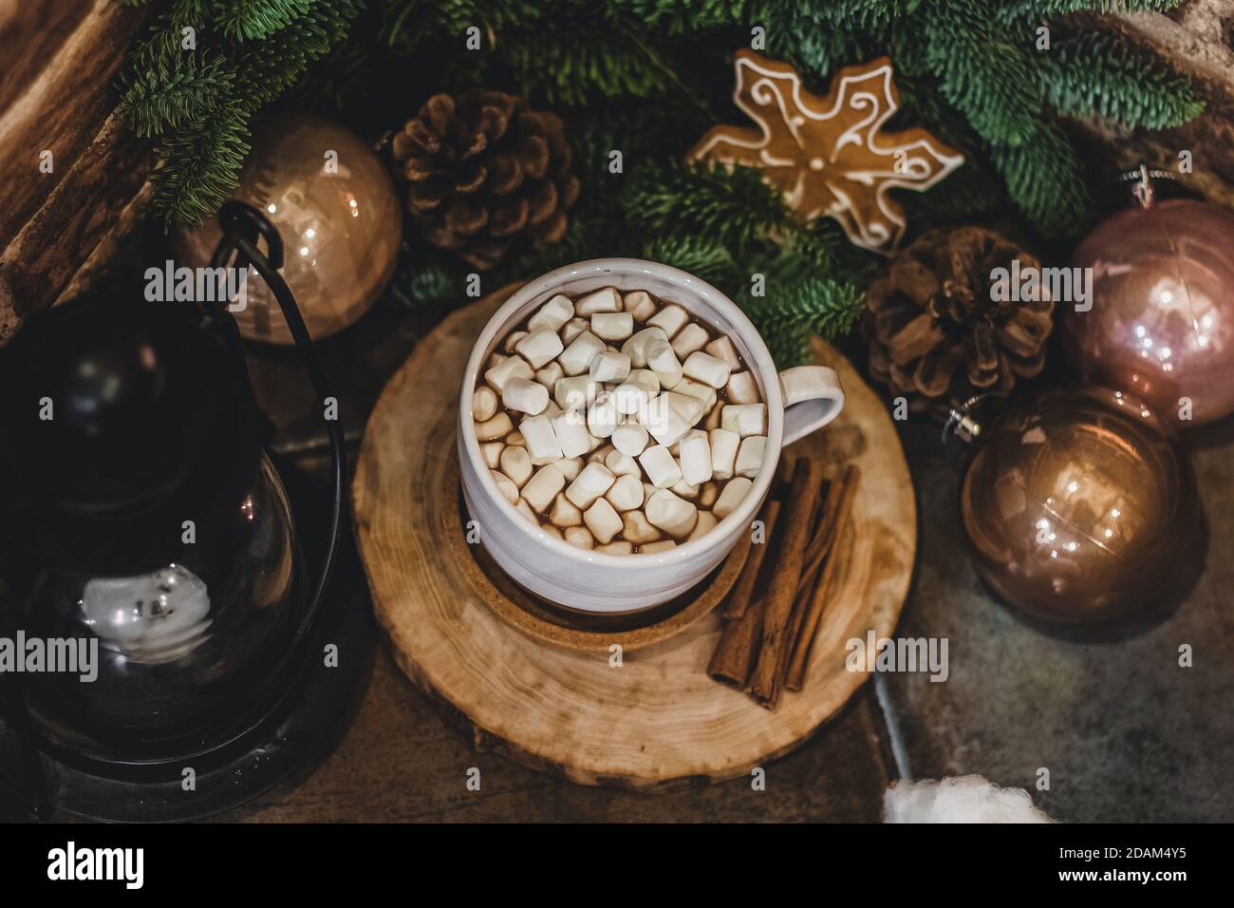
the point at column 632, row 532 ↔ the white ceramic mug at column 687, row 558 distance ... 3 cm
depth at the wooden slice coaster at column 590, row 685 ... 53 cm
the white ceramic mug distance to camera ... 48 cm
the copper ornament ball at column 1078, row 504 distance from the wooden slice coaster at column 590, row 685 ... 17 cm
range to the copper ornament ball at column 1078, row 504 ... 53 cm
